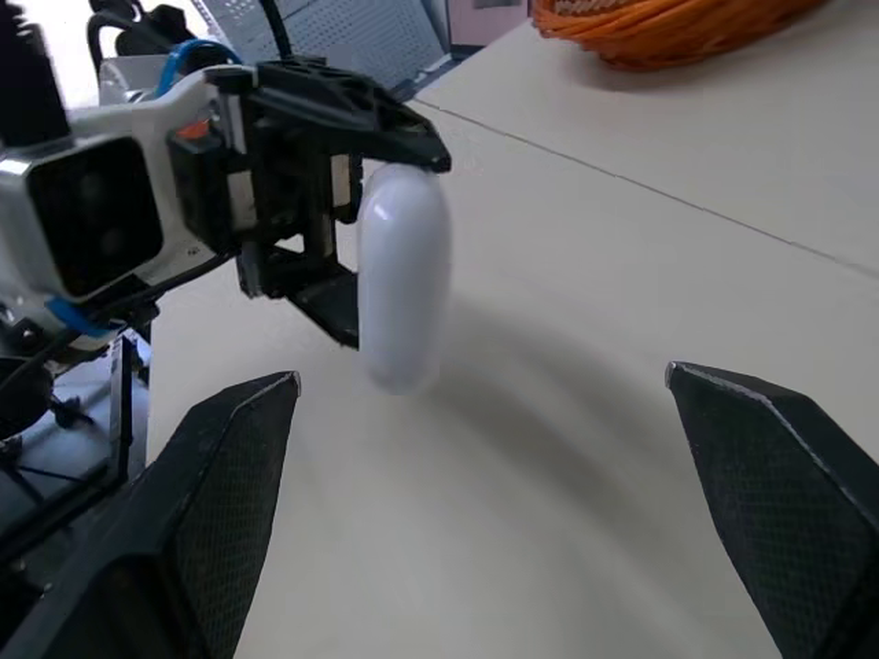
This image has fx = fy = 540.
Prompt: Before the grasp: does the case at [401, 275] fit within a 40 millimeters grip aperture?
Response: Yes.

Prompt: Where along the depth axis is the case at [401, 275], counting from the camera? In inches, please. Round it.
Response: 5 inches.

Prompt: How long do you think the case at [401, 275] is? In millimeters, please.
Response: 54 millimeters.

